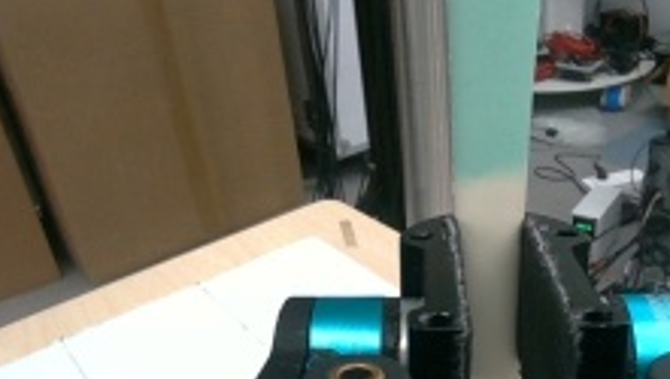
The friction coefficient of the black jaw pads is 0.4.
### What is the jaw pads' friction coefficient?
0.4

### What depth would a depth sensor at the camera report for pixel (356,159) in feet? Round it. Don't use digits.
seven feet

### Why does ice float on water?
Ice is less dense than liquid water.

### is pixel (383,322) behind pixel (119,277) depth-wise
no

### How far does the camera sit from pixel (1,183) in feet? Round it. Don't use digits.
six feet

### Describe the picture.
A black and blue gripper has its jaws on either side of an upright green and cream strip, with a pale wooden table, brown boxes and a cluttered room behind it.

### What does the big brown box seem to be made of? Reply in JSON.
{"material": "cardboard"}

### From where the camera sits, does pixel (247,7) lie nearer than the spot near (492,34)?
no

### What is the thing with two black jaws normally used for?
Gripping and holding objects

